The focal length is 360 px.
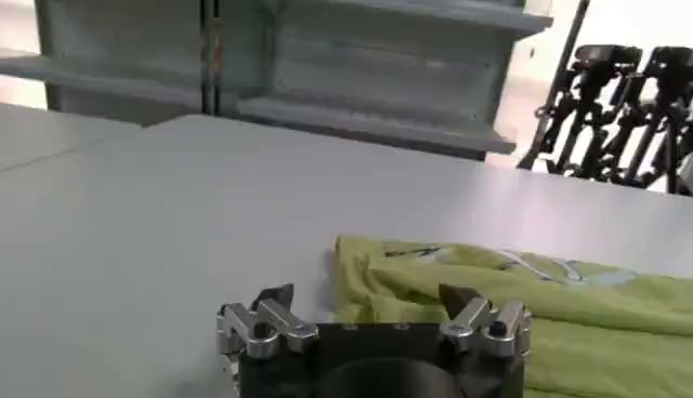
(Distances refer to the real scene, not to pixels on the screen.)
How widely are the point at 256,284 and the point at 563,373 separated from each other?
0.655 ft

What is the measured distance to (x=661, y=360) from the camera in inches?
8.79

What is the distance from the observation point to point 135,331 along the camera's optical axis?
0.20 metres

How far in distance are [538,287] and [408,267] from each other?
9.7 centimetres

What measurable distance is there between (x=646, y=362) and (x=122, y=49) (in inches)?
72.04

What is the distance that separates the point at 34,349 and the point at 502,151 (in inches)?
46.41

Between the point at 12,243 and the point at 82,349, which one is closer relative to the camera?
the point at 82,349

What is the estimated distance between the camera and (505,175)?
1.891 ft

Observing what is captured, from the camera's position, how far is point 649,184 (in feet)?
4.45

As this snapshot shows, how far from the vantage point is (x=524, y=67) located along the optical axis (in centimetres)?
138.8

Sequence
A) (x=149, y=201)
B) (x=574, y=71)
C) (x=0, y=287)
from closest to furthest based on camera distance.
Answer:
(x=0, y=287) < (x=149, y=201) < (x=574, y=71)

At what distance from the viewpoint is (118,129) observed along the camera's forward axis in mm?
527

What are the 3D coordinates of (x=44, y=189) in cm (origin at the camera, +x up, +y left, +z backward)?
(1.3, 28.2, -33.0)

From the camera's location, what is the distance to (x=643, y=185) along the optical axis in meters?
1.32

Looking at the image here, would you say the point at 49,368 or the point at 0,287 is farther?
the point at 0,287

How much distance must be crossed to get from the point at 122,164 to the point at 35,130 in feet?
0.58

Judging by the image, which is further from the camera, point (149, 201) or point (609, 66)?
point (609, 66)

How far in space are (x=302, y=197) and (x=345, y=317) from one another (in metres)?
0.19

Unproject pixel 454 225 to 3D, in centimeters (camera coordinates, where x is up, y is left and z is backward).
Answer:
(-2.4, -11.4, -38.2)

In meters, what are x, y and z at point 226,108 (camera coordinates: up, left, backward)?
(0.298, 0.380, -1.120)

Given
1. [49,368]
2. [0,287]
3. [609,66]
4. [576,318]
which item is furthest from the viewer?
[609,66]

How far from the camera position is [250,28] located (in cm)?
126.5

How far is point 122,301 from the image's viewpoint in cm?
21.9
